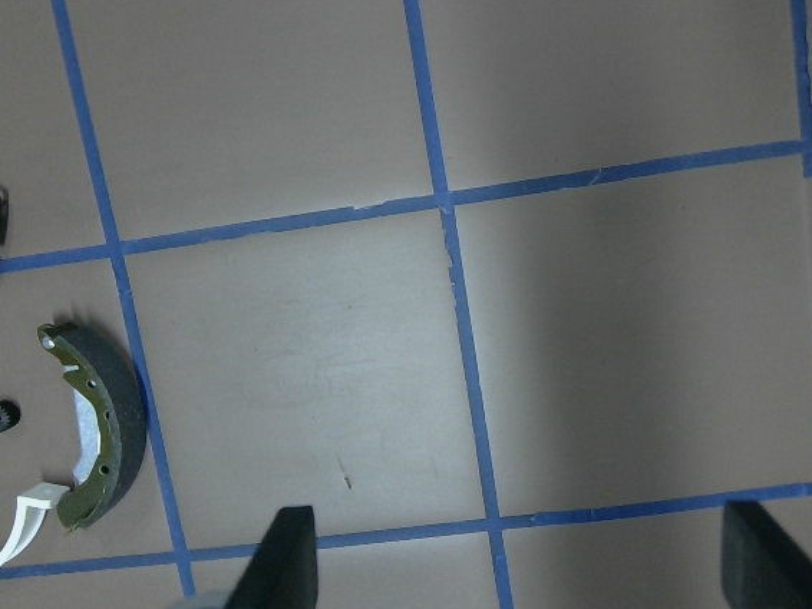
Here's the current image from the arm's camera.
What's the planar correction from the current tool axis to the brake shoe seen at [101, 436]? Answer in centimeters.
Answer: 27.6 cm left and 9.2 cm down.
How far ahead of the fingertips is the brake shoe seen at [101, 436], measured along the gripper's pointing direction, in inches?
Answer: Approx. 12.1 in.
